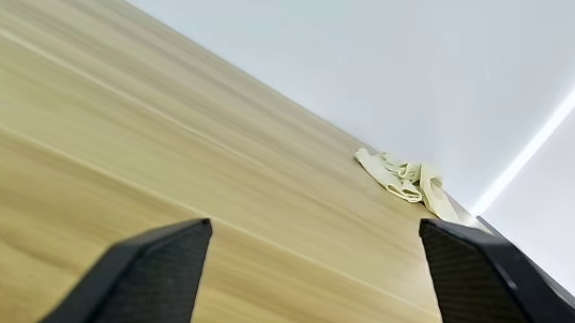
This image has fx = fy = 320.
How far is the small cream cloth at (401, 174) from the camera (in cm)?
59.5
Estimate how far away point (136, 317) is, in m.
0.062
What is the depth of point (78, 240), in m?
0.138
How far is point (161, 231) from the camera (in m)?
0.079
